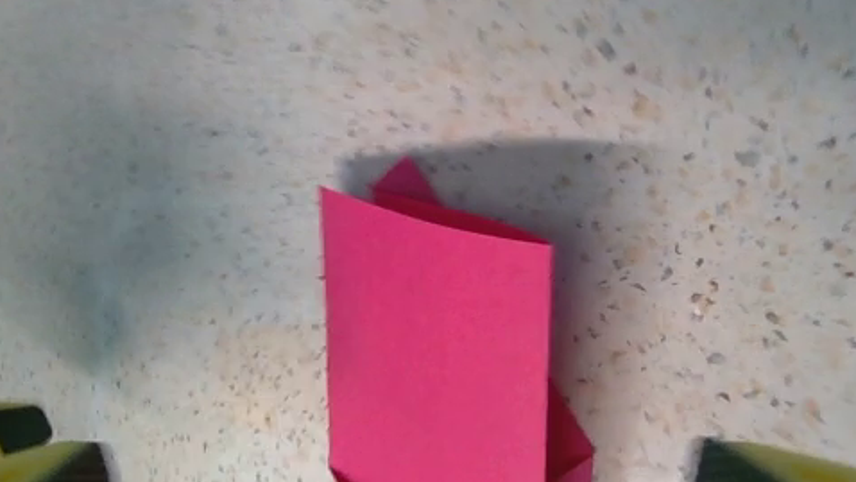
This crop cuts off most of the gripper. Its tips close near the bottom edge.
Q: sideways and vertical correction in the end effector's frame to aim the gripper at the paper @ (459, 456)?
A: Move the gripper 15 millimetres right and 61 millimetres down.
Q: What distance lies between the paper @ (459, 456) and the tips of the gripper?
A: About 90 millimetres from the paper @ (459, 456).
